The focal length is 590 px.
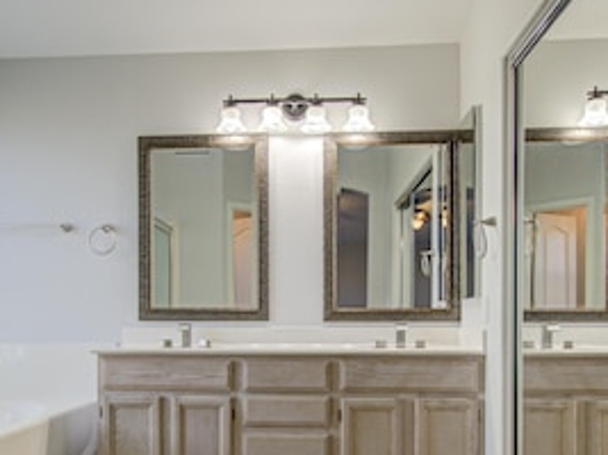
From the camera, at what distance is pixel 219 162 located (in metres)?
3.53

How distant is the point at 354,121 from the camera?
3.50 meters

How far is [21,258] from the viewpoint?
137 inches

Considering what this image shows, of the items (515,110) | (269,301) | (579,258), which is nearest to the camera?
(579,258)

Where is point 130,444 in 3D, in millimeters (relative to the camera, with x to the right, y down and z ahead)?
(-865, 1090, 2789)

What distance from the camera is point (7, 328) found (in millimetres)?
3407

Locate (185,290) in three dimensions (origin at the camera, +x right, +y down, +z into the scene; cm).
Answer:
(-69, 38, 339)

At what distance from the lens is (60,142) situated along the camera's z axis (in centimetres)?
359

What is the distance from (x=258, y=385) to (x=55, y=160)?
185 centimetres

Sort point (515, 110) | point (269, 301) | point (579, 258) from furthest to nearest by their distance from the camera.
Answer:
point (269, 301) → point (515, 110) → point (579, 258)

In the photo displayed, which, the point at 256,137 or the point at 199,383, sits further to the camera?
the point at 256,137

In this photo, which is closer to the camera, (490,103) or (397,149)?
(490,103)

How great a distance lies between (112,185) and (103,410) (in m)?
1.35

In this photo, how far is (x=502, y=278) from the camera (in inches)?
101

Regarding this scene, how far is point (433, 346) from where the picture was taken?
3281 millimetres

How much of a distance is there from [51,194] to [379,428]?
7.60ft

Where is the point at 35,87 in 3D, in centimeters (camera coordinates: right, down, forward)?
(-159, -79, 365)

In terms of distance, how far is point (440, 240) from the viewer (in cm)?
336

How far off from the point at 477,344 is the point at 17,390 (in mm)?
2623

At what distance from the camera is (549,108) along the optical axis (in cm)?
238

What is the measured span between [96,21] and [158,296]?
1507 millimetres

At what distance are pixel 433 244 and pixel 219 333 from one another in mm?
1306

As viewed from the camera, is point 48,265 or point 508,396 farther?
point 48,265
